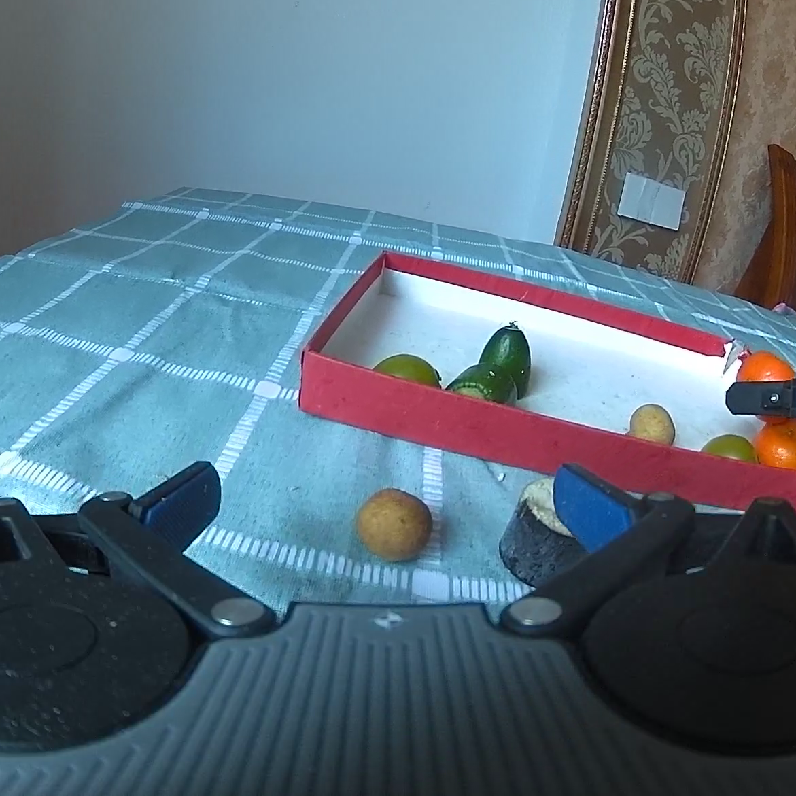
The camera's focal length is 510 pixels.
The photo places the small brown fruit at a depth of 6.4 in.
The camera is separated from the tray by 8.6 in.
A gripper closing on the small brown fruit needs an opening of about 1.1 in.
The held orange lies at roughly 9.3 in from the camera.
